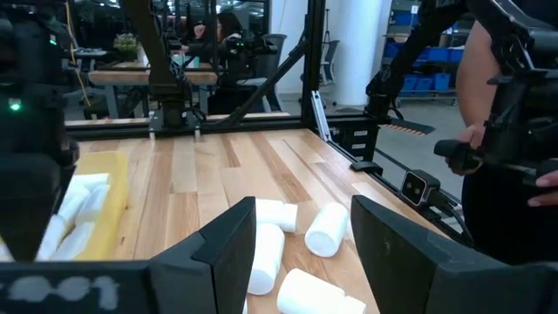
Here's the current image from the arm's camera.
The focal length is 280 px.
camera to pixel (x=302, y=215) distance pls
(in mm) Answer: Approx. 416 mm.
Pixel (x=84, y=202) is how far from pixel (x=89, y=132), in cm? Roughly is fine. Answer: Approx. 40 cm.
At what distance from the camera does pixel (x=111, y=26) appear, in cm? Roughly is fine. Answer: Approx. 314 cm.
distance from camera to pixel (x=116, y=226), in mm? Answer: Approx. 351 mm.
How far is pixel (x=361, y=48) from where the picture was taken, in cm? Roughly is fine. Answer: Approx. 344 cm.
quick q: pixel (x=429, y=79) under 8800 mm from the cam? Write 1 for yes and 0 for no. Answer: 1
